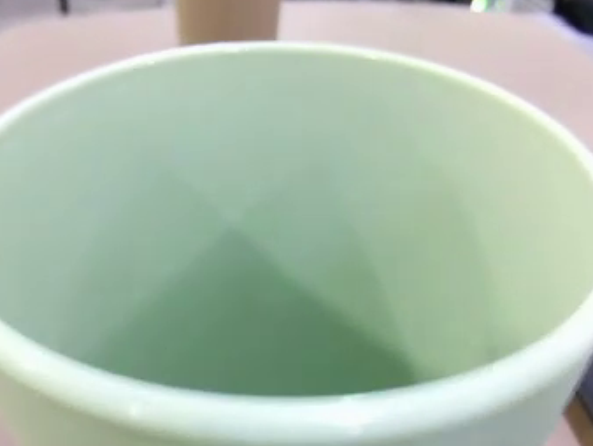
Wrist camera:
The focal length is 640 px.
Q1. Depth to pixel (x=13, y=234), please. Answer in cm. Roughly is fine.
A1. Approximately 8 centimetres.

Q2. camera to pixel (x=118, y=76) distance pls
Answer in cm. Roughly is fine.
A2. Approximately 10 centimetres.

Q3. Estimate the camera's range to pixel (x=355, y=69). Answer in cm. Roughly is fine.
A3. Approximately 11 centimetres.

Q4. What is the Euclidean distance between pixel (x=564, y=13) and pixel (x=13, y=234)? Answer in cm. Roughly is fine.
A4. Approximately 240 centimetres.

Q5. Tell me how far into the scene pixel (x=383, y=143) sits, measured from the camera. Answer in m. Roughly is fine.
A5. Approximately 0.11 metres.

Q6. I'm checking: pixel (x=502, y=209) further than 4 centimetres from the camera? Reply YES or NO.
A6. YES.

